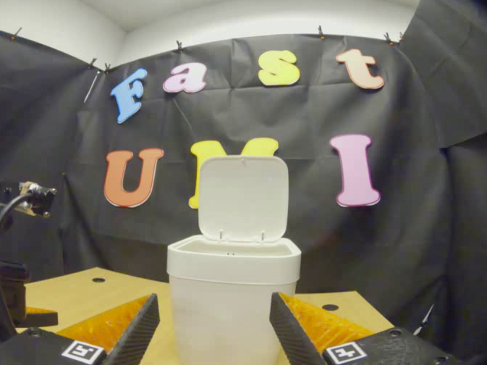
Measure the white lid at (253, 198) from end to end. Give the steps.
True size ≈ 19.3 cm
Opposite edges: (199, 198), (288, 198)
Apparent size = 288 - 199 = 89 px
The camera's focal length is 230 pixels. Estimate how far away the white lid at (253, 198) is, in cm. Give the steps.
Depth = focal length × true size / apparent size = 230 × 19.3 / 89 = 49.9 cm
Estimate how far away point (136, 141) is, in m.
1.031
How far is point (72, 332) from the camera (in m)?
0.079
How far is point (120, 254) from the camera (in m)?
0.946
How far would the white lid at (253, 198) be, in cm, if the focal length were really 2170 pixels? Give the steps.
Depth = focal length × true size / apparent size = 2170 × 19.3 / 89 = 470.6 cm
